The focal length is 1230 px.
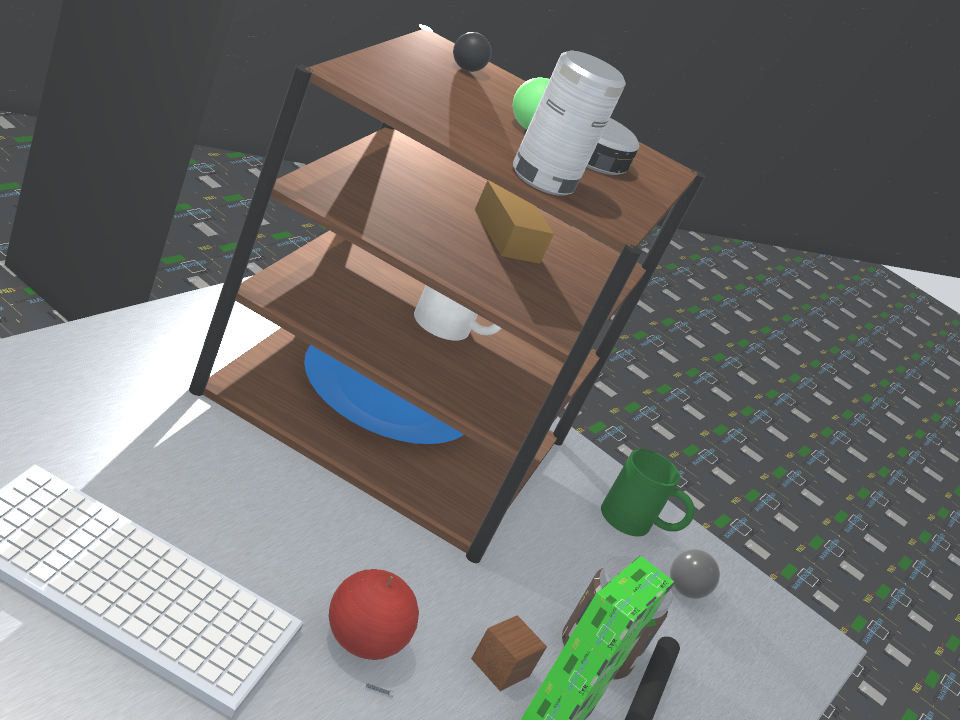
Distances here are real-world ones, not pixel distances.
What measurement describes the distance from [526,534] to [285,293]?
1.263 ft

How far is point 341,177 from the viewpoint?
52.76 inches

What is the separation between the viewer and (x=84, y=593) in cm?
106.3

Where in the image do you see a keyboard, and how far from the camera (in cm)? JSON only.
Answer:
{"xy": [138, 591], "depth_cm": 108.9}

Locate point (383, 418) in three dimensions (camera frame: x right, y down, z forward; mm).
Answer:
(-114, 69, 1460)

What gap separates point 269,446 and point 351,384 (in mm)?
170

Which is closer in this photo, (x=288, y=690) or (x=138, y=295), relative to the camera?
(x=288, y=690)

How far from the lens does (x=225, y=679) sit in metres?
1.046

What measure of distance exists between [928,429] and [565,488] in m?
3.054

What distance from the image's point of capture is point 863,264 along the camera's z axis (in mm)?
5392

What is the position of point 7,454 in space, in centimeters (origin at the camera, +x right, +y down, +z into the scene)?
(-45.7, 9.1, 119.0)

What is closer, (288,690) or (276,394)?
(288,690)

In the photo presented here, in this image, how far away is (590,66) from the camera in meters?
1.127

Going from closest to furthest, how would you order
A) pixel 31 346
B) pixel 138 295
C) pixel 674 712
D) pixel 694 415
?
pixel 674 712
pixel 31 346
pixel 138 295
pixel 694 415

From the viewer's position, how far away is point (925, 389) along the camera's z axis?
449.4 centimetres

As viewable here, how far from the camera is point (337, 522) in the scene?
129.6 centimetres

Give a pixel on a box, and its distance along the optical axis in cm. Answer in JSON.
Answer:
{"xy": [600, 643], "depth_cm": 107.2}

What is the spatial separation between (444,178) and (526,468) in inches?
15.12

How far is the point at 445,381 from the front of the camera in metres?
1.334
